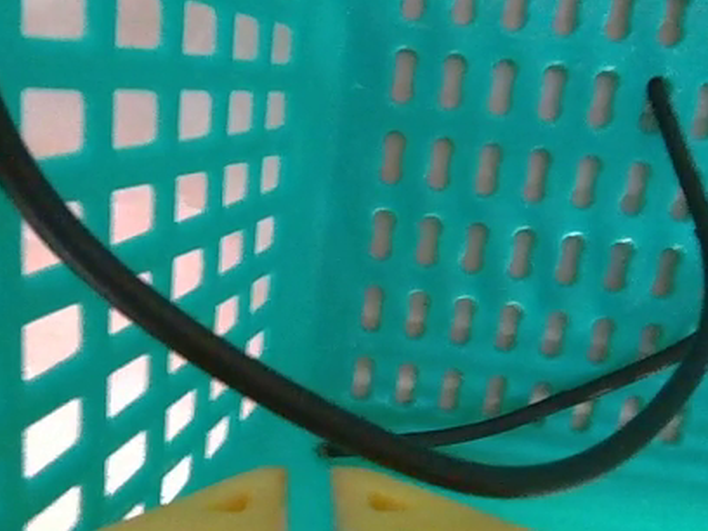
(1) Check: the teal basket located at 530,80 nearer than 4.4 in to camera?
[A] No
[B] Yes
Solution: A
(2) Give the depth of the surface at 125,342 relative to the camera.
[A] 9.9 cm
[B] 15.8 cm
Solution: A
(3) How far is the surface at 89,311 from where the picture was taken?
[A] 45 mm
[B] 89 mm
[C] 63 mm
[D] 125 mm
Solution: B
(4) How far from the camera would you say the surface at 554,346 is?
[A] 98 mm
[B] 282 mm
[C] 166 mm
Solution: C
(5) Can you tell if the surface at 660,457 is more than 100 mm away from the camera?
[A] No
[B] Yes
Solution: B
